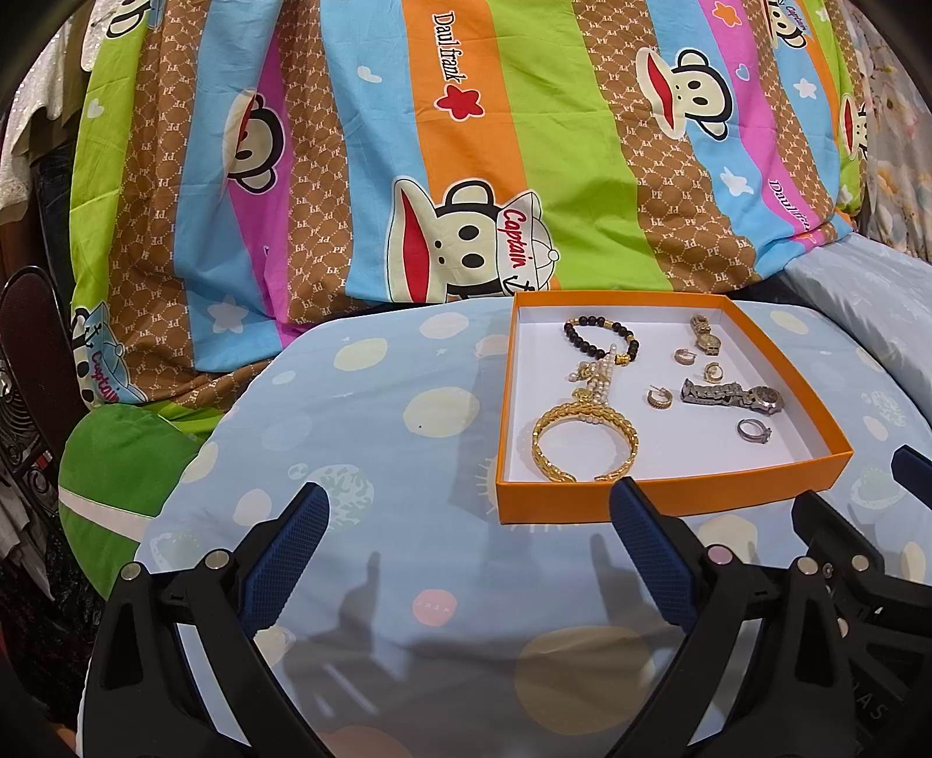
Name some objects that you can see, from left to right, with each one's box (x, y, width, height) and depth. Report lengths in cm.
1. orange box: [496, 290, 357, 234], 16.9 cm
2. gold bracelet: [531, 401, 108, 81], 20.2 cm
3. black bead bracelet: [564, 316, 76, 49], 26.3 cm
4. gold earring: [647, 385, 26, 24], 21.4 cm
5. silver ring: [674, 348, 22, 18], 24.7 cm
6. silver wristwatch: [681, 379, 103, 36], 18.3 cm
7. gold earring: [703, 362, 20, 22], 22.5 cm

